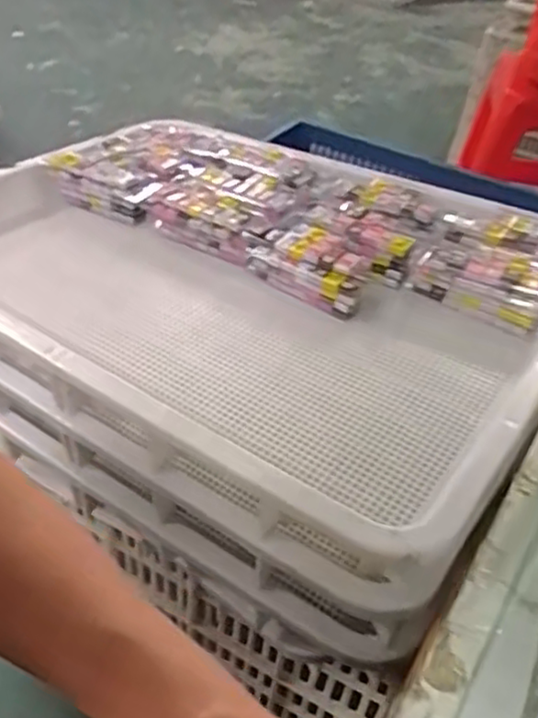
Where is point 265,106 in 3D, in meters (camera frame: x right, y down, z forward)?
(-0.014, -0.864, 2.377)

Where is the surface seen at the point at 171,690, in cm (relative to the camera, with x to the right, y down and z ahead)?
(-3.9, 13.1, 26.2)

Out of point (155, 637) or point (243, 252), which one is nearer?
point (155, 637)

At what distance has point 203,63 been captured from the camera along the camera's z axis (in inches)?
102.96

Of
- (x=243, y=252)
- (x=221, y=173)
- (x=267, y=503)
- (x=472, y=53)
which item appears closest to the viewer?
(x=267, y=503)

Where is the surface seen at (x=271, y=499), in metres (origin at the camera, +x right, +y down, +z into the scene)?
(0.001, 0.102, 0.488)

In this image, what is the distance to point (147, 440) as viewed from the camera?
0.53 m

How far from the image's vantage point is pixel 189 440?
0.46 m

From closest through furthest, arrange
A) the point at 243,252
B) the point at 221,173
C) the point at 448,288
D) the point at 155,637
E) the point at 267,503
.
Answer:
the point at 155,637
the point at 267,503
the point at 448,288
the point at 243,252
the point at 221,173

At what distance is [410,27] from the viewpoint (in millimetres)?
2470

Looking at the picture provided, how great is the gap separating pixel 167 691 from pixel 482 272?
1.595 feet

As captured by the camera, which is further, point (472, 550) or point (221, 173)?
point (221, 173)

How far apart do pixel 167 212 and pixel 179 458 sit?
32.2 cm

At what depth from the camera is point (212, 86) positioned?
2516 mm

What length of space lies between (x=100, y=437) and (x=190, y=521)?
10.2cm

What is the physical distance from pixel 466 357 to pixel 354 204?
0.791ft

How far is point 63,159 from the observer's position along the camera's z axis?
2.679ft

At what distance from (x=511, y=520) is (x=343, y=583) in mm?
117

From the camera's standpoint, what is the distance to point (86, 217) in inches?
31.93

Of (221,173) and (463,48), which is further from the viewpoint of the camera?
(463,48)

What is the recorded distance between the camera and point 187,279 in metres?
0.73

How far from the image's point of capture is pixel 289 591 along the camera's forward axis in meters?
0.52

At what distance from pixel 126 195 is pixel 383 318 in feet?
1.09
